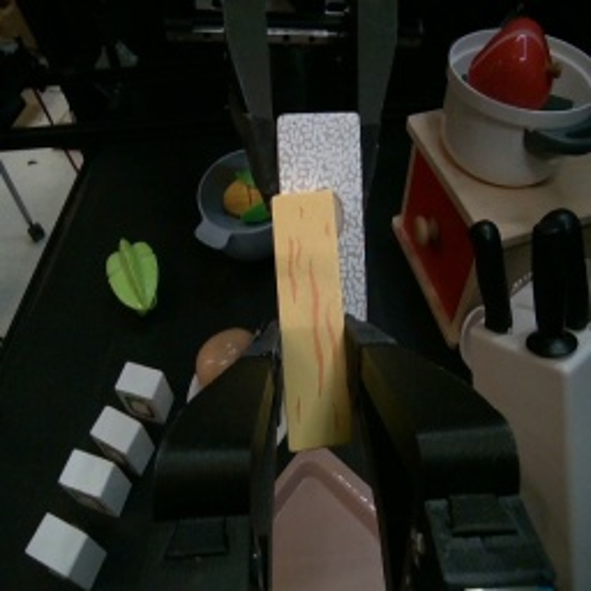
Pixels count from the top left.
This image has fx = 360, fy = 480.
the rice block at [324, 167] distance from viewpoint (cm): 14
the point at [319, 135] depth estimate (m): 0.14
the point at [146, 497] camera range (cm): 32
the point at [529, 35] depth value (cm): 29
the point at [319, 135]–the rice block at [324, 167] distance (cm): 1
